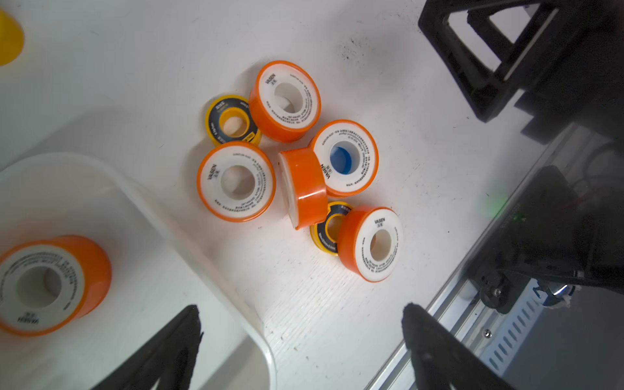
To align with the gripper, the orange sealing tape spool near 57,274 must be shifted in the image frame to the right.
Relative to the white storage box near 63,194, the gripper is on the right.
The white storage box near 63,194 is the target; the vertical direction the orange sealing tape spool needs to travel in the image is up.
